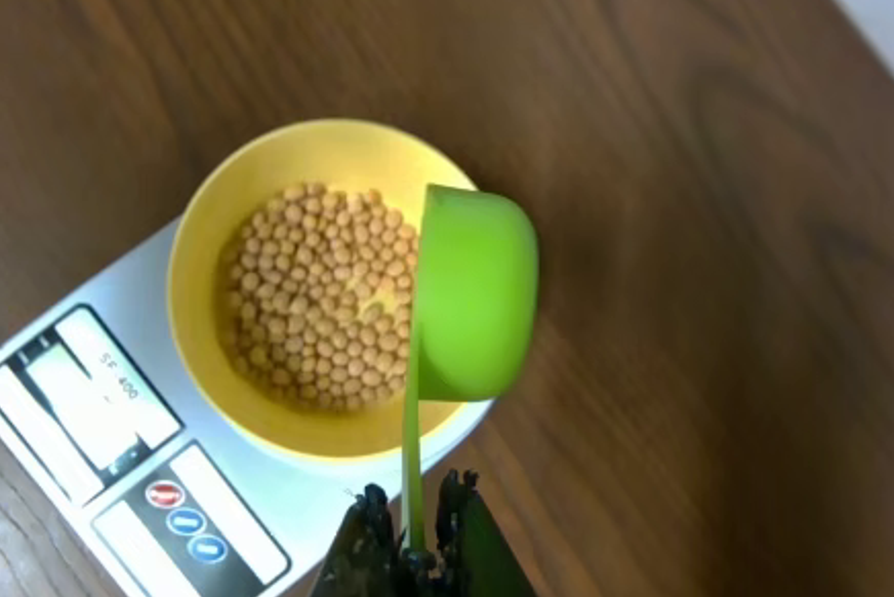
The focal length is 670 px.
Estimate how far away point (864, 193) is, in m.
0.373
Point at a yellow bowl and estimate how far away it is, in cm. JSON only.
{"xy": [357, 156], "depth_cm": 25.5}
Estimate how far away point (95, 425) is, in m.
0.274
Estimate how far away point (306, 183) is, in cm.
26.7
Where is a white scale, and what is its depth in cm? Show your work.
Pixel: (204, 515)
Edges: (73, 292), (303, 576)
Apparent size = √((303 − 73)² + (576 − 292)²) = 365 px
Real size ≈ 15.3 cm
Depth = focal length × real size ÷ apparent size = 670 × 15.3 ÷ 365 = 28.1 cm
